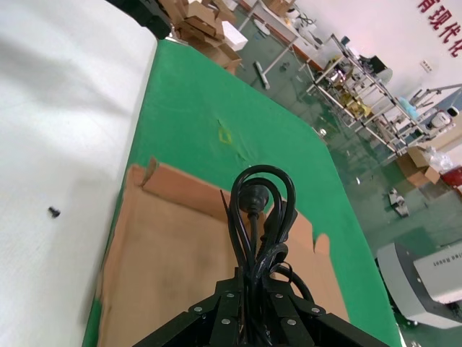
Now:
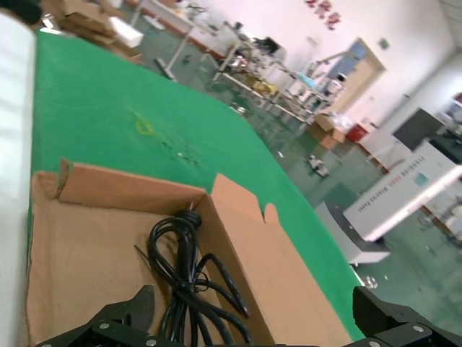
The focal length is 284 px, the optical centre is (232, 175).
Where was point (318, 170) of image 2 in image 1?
[397, 208]
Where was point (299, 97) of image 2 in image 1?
[395, 125]
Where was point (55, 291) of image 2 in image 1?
[124, 261]
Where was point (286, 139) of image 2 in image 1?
[369, 165]
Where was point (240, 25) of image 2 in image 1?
[347, 40]
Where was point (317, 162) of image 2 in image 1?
[398, 198]
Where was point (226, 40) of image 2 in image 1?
[329, 53]
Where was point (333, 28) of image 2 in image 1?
[457, 55]
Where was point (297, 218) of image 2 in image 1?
[349, 256]
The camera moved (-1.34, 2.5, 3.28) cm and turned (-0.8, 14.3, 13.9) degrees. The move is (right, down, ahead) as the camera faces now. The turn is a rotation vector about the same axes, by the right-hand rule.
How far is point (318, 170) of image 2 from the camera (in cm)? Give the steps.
Match in image 1: (397, 208)
Lens distortion: small
Without the rotation = (397, 208) rotated by (0.8, -14.3, -13.9) degrees = (315, 172)
Parallax in x = 315 - 318 = -3 px, too small to triangulate
Estimated depth ≈ 390.3 cm
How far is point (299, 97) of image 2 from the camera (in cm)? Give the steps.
Match in image 1: (395, 125)
Lens distortion: small
Without the rotation = (395, 125) rotated by (0.8, -14.3, -13.9) degrees = (297, 100)
Parallax in y = 100 - 97 = 3 px, too small to triangulate
Estimated depth ≈ 544.3 cm
